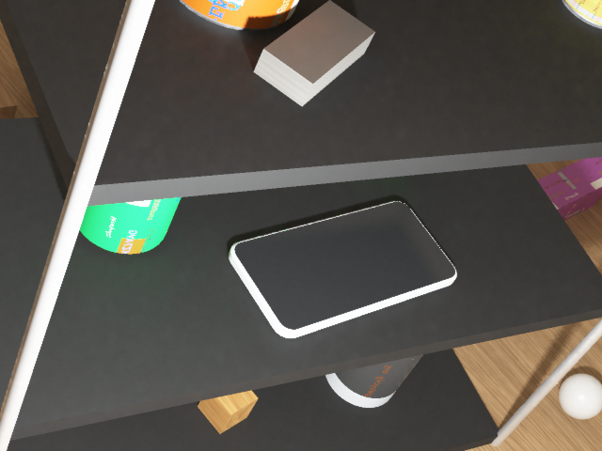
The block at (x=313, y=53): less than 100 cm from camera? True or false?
True
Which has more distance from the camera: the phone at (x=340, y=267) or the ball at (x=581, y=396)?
The ball is the more distant one.
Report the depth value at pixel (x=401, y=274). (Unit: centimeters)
Approximately 76.0 cm.
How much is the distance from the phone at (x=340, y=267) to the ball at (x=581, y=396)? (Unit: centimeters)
It's about 37.1 cm.
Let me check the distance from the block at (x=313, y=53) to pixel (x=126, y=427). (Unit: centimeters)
About 40.8 cm, straight-line.
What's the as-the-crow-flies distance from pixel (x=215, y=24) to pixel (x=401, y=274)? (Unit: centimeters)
My estimate is 26.9 cm.
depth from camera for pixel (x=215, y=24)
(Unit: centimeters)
Maybe 55.7 cm.
